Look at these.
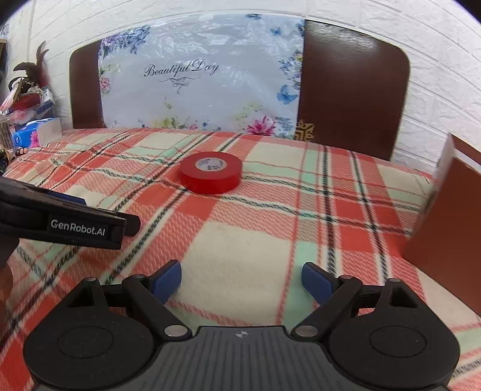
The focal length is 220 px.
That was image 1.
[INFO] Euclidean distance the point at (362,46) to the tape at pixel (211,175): 0.34 meters
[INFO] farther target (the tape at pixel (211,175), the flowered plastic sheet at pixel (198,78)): the flowered plastic sheet
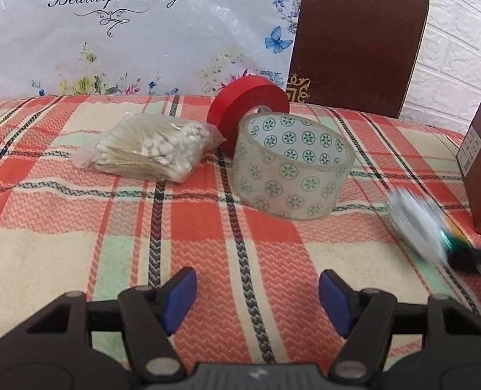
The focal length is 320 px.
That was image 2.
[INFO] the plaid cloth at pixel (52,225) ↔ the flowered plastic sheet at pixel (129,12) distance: 0.27 meters
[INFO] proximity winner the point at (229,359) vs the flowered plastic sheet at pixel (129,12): the point at (229,359)
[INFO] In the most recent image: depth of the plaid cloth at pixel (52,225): 0.17 meters
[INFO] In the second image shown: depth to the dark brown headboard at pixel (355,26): 0.37 meters
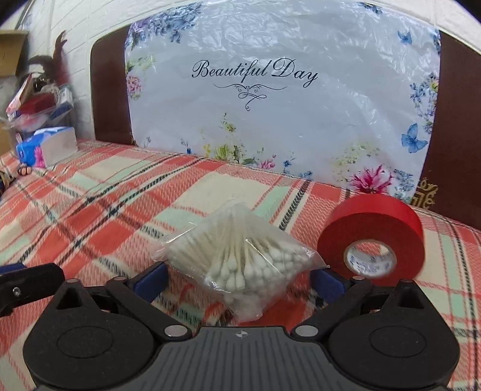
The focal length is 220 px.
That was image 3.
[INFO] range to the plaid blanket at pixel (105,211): 0.18 meters
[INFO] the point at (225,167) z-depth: 0.27 meters
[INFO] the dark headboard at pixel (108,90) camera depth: 0.33 meters
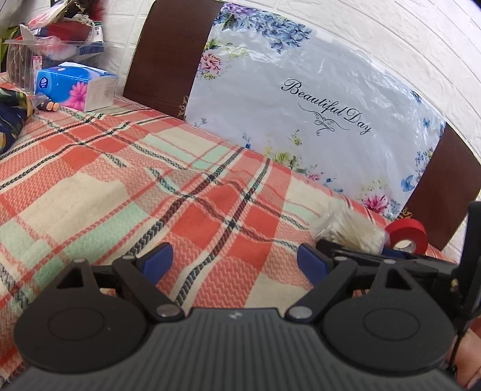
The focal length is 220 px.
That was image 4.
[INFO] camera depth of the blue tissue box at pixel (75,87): 0.24 meters
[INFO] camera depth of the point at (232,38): 0.31 meters
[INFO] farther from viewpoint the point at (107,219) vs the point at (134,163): the point at (134,163)
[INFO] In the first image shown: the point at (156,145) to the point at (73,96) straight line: 0.43 meters
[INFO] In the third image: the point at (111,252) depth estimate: 0.15 meters
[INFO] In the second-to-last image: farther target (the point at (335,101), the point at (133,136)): the point at (133,136)
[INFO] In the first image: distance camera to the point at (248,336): 0.05 meters
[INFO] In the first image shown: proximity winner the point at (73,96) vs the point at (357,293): the point at (357,293)
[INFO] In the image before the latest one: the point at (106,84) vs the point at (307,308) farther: the point at (106,84)
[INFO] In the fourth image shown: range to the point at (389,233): 0.22 meters
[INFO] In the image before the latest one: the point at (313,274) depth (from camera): 0.12 meters
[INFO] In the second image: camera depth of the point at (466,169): 0.30 meters
